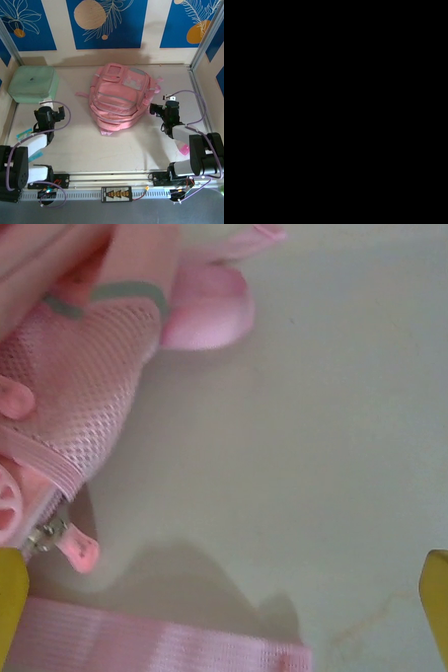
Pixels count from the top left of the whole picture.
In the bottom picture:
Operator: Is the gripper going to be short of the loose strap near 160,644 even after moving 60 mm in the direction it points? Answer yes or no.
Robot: No.
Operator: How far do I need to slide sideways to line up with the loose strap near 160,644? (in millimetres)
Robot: Left: 24 mm.
